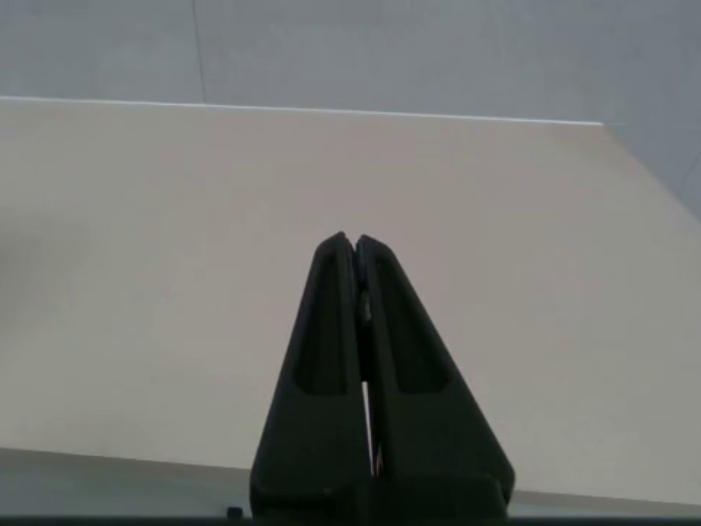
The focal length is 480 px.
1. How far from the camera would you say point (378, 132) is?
616 mm, roughly.
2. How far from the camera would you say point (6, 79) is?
667 mm, roughly.
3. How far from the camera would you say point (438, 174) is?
538 mm, roughly.
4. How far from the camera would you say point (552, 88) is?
668 mm, roughly.
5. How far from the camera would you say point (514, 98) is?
681 mm, roughly.
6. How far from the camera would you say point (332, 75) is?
661 mm, roughly.
